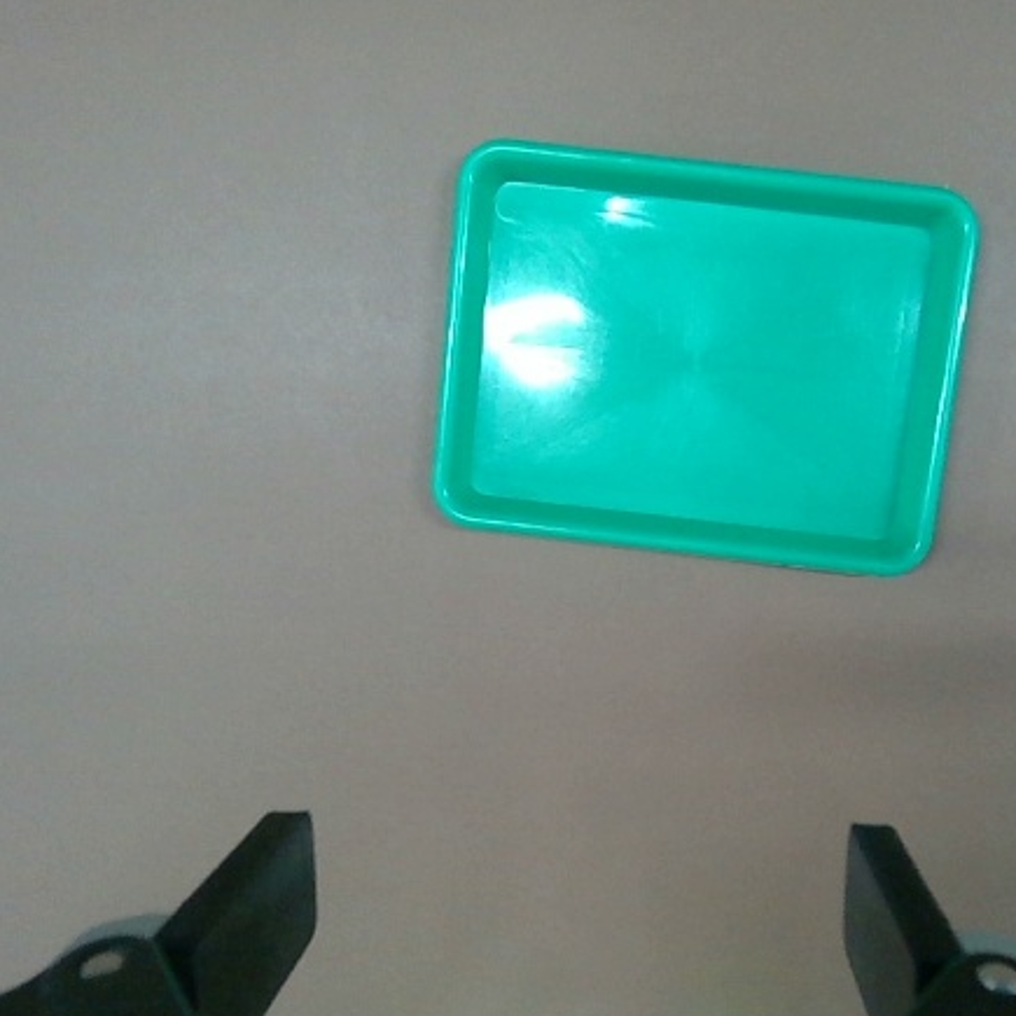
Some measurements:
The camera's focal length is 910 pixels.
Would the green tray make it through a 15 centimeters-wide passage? No
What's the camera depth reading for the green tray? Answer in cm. 61.6
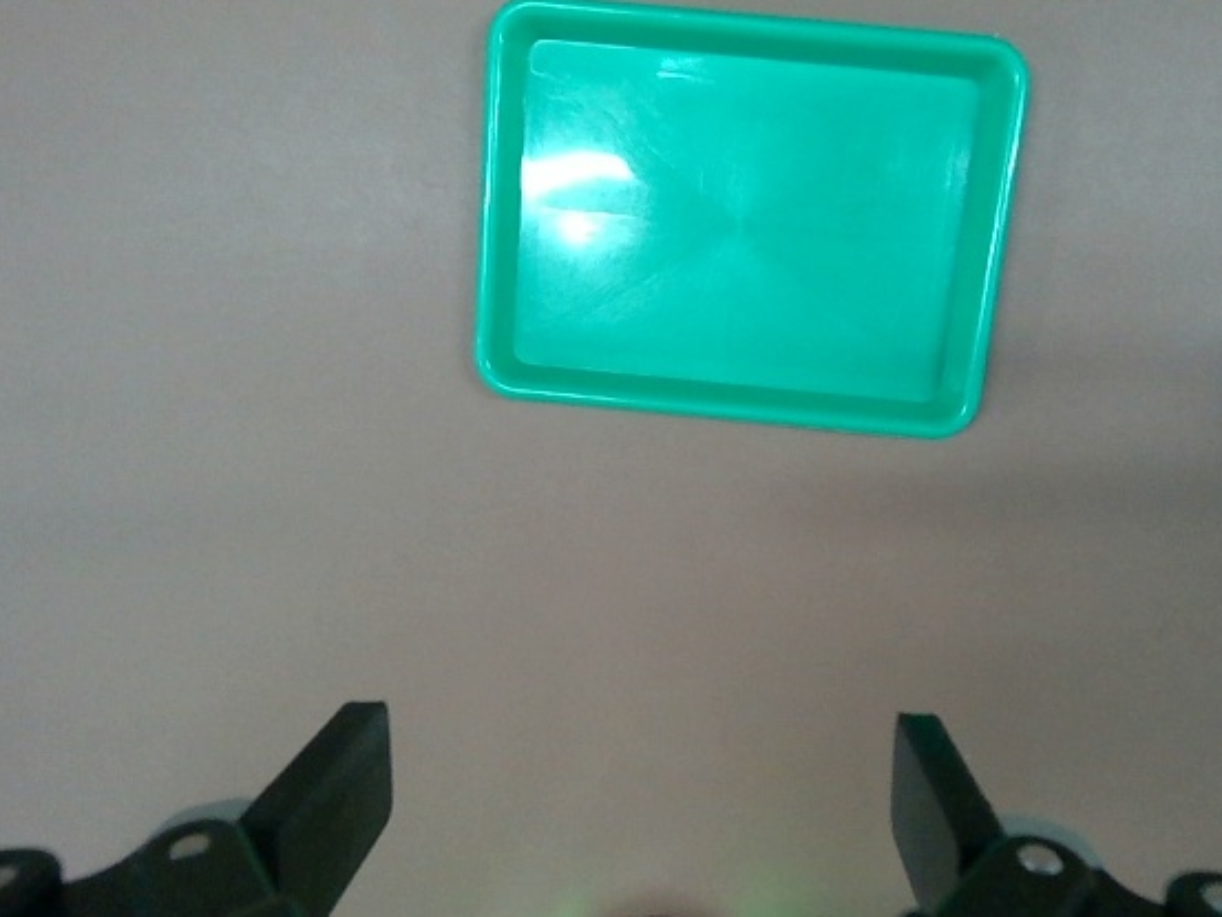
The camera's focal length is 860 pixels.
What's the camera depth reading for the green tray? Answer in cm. 57.1
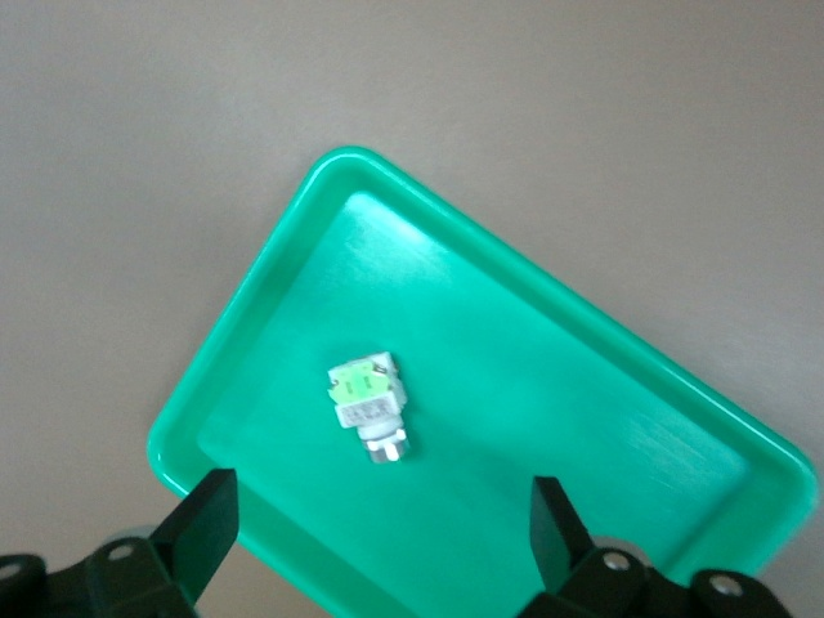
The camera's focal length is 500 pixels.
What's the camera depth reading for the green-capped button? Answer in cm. 29.1
